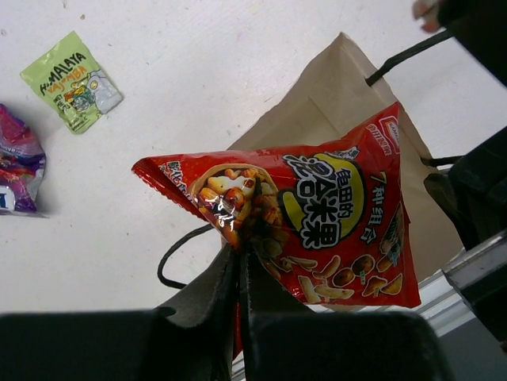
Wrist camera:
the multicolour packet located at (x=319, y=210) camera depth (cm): 13
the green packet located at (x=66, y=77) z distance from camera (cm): 39
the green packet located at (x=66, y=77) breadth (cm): 10
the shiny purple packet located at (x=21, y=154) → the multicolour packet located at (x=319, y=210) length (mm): 414
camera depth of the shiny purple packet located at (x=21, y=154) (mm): 383
